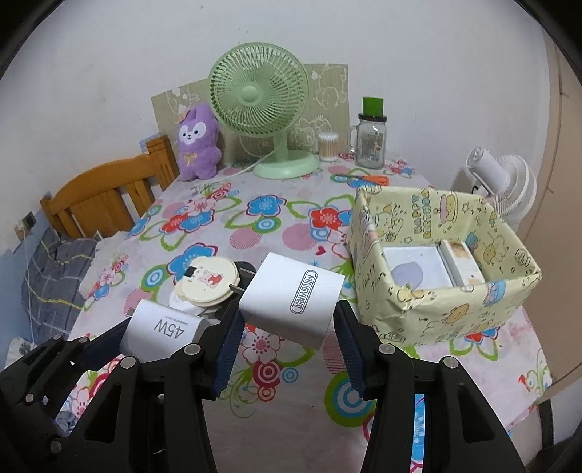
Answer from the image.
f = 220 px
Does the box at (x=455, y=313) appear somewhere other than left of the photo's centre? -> yes
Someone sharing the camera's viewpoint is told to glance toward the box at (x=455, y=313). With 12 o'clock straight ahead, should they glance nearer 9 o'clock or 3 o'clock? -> 3 o'clock
